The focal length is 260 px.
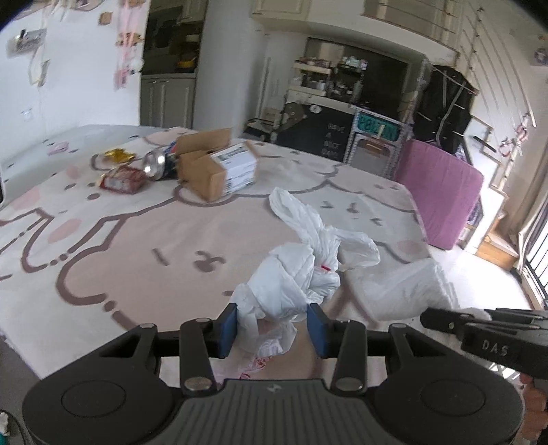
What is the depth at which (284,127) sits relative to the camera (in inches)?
81.11

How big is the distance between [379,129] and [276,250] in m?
2.011

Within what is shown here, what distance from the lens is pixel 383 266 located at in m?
0.328

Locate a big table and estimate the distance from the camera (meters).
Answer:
(103, 246), 0.269 meters

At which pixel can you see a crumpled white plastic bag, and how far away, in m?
[298, 274], 0.159 m

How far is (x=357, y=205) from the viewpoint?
463 millimetres

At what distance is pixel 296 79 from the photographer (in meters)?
1.811

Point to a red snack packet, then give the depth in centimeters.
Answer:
(122, 180), 36.3 centimeters

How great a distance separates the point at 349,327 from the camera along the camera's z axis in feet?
0.320

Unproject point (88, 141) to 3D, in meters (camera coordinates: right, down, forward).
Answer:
(-0.576, -0.339, 0.591)

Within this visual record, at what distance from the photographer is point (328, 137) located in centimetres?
196.0

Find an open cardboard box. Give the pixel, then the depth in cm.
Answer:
(216, 171), 35.9 cm

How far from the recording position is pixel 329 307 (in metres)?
0.257

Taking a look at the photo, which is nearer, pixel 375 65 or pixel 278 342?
pixel 278 342

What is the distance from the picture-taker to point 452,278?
160.6 centimetres

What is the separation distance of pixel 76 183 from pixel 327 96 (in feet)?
6.621

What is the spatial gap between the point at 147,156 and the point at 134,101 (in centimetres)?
98.3

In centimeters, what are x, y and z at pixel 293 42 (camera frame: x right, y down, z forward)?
(18.3, -197.3, 183.1)

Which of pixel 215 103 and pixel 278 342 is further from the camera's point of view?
pixel 215 103

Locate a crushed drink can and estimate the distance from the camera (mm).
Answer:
(156, 166), 403 mm

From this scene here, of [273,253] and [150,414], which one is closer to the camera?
[150,414]

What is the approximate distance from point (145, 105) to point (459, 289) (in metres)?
3.359

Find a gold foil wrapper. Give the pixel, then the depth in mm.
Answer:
[118, 156], 463 mm
